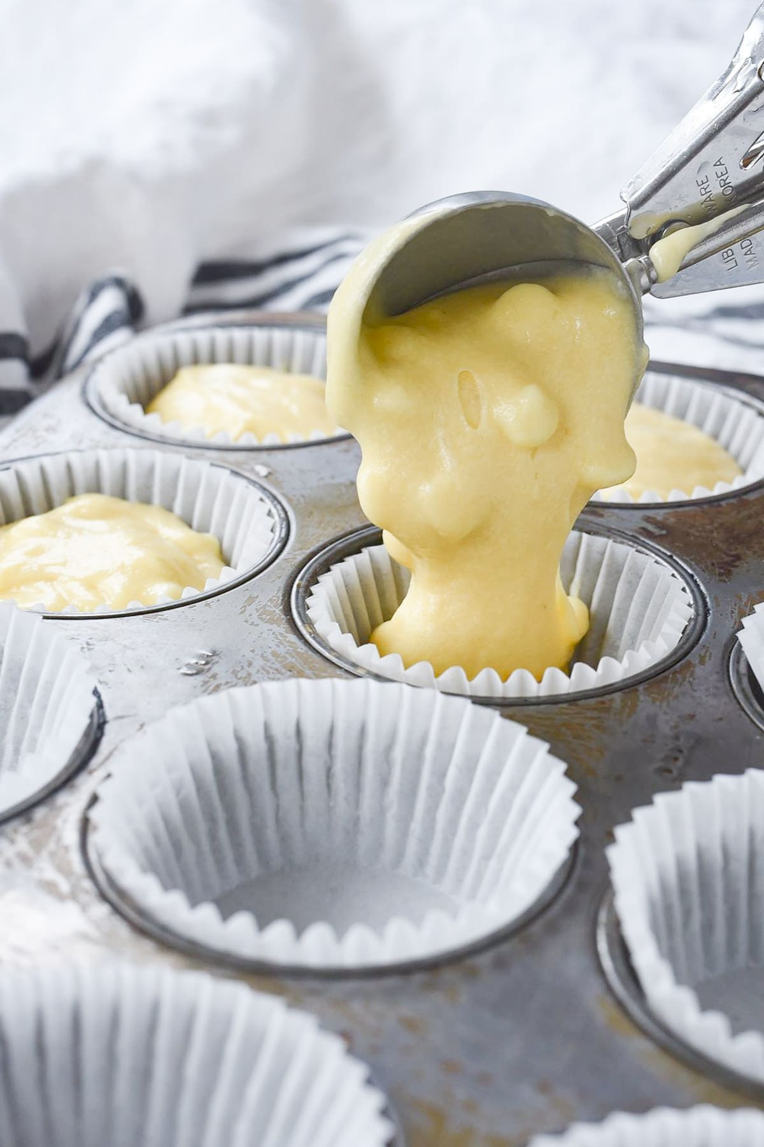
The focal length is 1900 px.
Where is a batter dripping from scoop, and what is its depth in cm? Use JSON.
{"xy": [486, 452], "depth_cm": 29.7}
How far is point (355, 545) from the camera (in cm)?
35.0
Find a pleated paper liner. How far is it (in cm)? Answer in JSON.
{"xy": [333, 825], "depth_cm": 30.1}
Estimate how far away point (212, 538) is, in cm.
38.1
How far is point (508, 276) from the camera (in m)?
0.304
